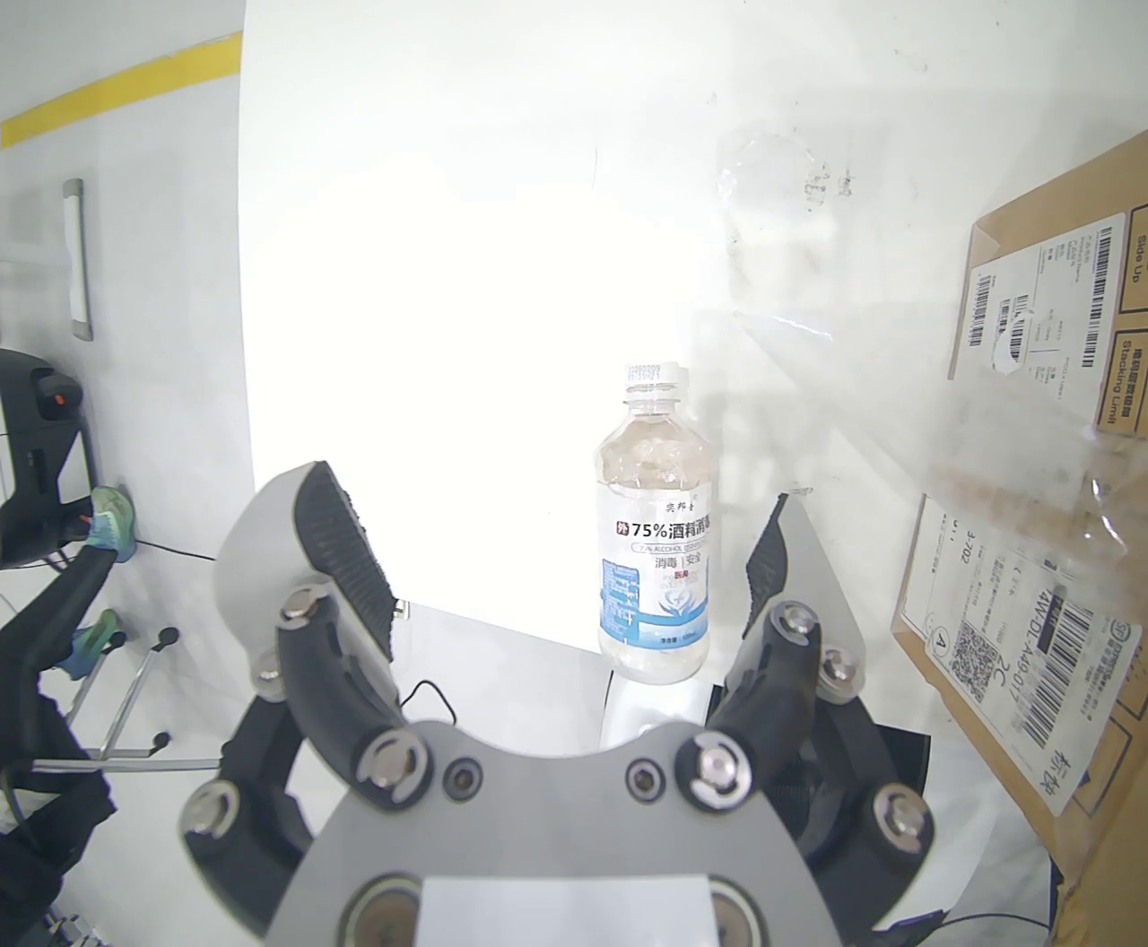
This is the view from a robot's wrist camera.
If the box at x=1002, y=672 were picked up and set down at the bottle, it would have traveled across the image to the left.
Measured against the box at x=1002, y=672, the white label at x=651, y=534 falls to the left in the image.
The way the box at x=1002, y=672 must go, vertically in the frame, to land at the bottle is up.
